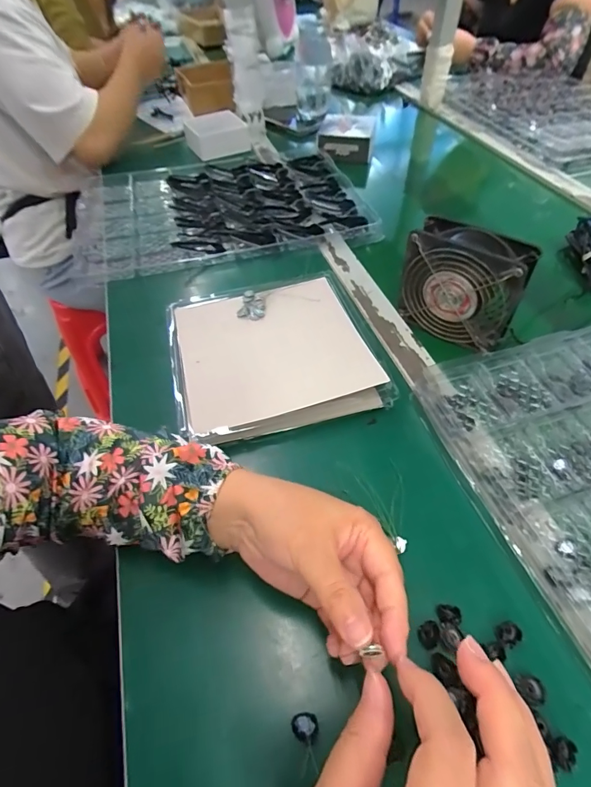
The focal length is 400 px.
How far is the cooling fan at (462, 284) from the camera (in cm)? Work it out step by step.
Edge pixels: (405, 257), (522, 297)
Real span: about 13.3 cm
Span in the image = sqrt((522 - 405)^2 + (297 - 257)^2) = 124 px
Depth = focal length * real span / span in the image = 400 * 13.3 / 124 = 42.9 cm
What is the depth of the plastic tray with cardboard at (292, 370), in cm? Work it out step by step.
Edge pixels: (178, 414), (388, 374)
Real span: about 23.0 cm
Span in the image = sqrt((388 - 178)^2 + (414 - 374)^2) = 214 px
Depth = focal length * real span / span in the image = 400 * 23.0 / 214 = 43.0 cm
